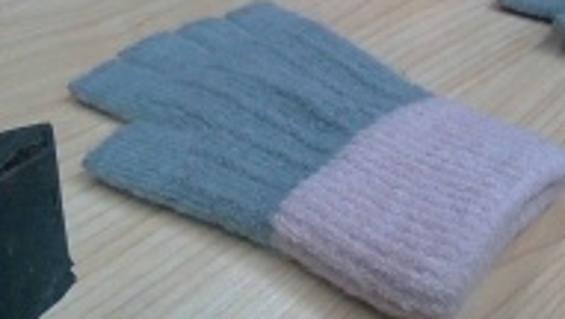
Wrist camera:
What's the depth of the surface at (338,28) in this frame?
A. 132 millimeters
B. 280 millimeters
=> B
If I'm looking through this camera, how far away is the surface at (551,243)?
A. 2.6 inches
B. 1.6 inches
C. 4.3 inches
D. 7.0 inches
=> D
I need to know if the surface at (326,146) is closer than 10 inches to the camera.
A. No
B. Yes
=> B
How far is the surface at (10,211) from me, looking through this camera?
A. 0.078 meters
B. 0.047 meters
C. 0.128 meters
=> A
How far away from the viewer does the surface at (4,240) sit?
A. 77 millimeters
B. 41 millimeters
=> A
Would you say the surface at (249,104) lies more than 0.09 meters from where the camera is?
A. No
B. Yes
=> B
